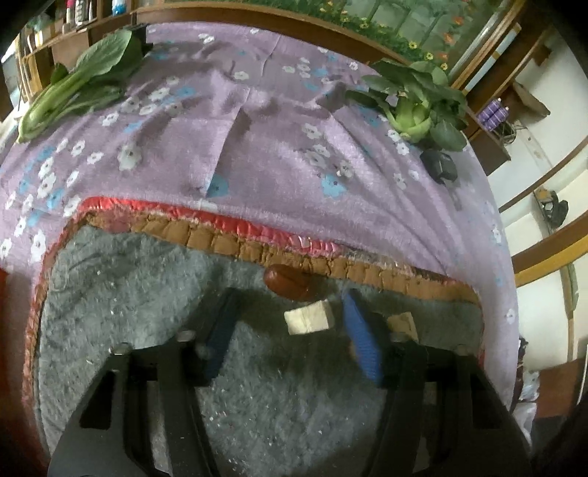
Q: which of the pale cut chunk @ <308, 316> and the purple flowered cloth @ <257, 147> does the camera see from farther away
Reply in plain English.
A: That's the purple flowered cloth.
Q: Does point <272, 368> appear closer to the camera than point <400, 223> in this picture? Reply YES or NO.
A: YES
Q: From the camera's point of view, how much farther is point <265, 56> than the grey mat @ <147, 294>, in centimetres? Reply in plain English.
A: Point <265, 56> sits 16.8 cm further back.
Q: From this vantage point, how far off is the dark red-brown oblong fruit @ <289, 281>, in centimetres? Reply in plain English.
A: 12.1 cm or so.
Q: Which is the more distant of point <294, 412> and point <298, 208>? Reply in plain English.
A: Point <298, 208> is farther.
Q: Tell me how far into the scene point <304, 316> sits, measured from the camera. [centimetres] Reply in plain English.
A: Looks like 10.7 cm.
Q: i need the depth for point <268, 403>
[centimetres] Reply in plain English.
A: Approximately 10.4 cm.
